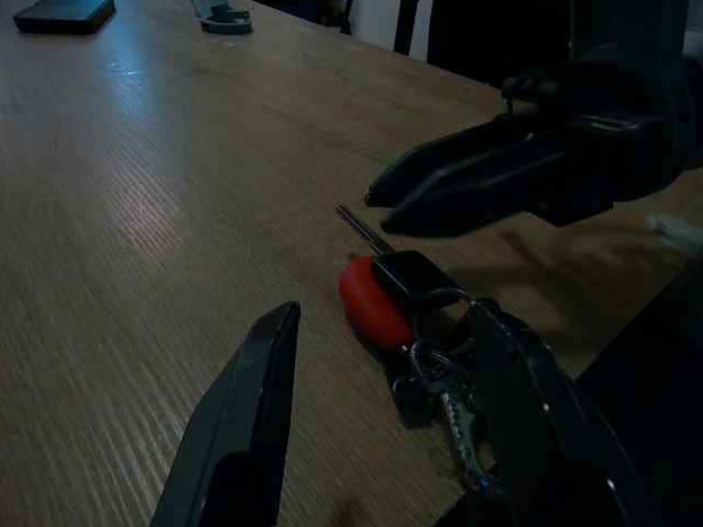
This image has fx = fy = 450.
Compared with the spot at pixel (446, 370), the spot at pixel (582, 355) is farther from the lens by 26 mm.
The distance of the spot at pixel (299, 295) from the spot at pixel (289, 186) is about 98 mm.
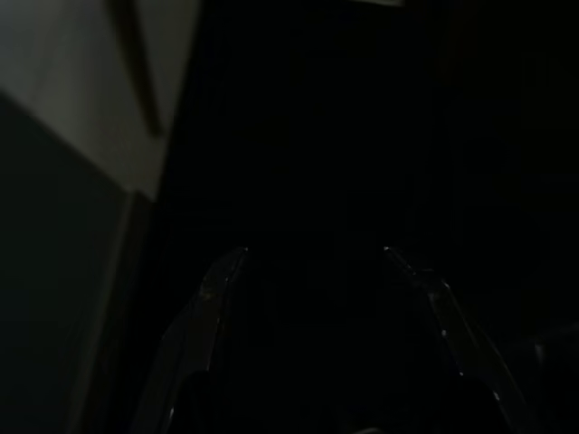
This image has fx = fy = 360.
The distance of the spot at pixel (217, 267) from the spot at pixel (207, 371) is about 32 mm.
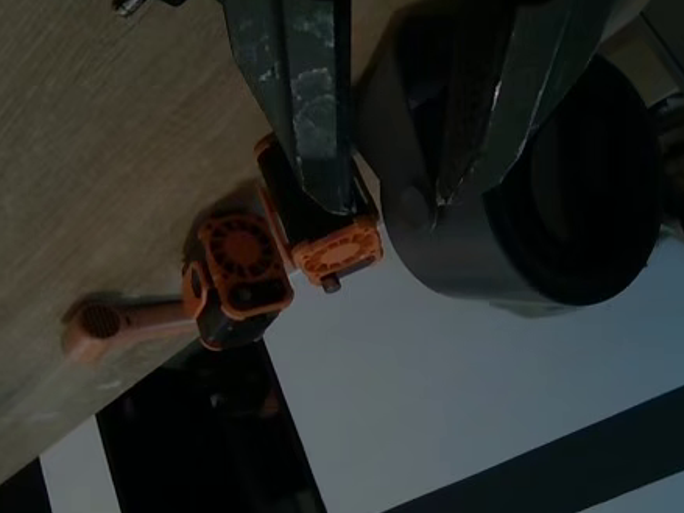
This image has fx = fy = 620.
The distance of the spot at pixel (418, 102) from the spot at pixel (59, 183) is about 217 mm.
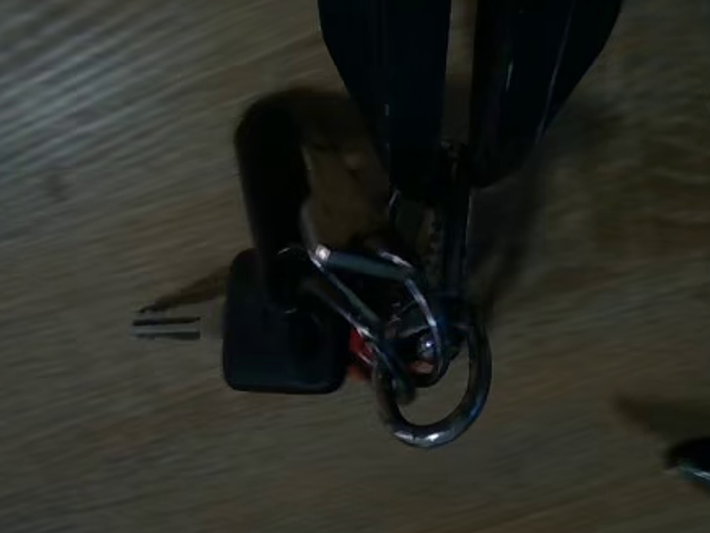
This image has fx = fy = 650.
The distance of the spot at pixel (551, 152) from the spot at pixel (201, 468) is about 134 mm.
